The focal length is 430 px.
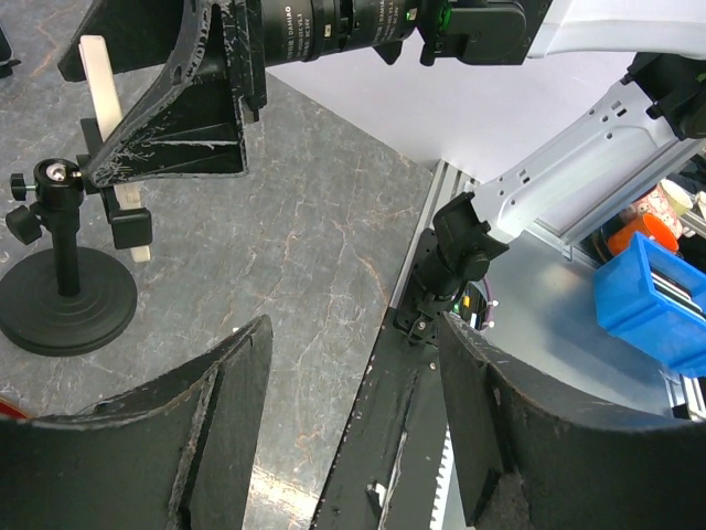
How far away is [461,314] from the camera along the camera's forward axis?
2.031ft

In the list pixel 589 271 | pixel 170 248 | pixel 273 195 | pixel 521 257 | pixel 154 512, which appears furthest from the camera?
pixel 589 271

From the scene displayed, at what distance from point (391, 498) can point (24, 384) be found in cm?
34.6

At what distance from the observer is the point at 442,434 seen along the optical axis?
49.3 cm

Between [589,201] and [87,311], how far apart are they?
0.797 meters

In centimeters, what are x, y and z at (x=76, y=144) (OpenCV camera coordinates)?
(-33.7, -14.6, 51.0)

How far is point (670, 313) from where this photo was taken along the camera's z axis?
0.656m

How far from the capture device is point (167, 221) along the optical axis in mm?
502

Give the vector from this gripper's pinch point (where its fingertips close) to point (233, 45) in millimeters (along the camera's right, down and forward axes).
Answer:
(-52, -113, 35)

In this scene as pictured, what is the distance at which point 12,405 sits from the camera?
326mm

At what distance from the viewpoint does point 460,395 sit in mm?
112

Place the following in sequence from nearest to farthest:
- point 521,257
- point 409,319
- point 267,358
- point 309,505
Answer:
point 267,358 → point 309,505 → point 409,319 → point 521,257

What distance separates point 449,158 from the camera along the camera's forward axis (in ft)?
2.691

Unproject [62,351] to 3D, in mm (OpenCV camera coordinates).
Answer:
(-262, 75, 377)

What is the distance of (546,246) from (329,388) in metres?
0.542

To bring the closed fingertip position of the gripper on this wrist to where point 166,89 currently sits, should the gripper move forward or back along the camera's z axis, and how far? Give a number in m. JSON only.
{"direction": "forward", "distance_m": 0.050}

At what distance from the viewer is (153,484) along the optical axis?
6.3 centimetres

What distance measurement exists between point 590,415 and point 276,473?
0.396m

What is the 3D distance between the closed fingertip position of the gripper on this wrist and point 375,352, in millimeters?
382

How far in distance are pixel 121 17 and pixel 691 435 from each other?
0.312 m

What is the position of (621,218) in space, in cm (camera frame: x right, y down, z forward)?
(50.7, -9.3, 82.9)

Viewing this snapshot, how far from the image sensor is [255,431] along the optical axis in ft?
0.407

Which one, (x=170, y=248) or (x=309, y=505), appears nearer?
(x=309, y=505)

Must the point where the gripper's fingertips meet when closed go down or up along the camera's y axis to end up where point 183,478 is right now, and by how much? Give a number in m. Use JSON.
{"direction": "down", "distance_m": 0.018}

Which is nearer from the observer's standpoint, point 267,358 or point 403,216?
point 267,358

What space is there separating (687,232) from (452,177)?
0.808 meters

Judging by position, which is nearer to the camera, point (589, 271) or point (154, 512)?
point (154, 512)
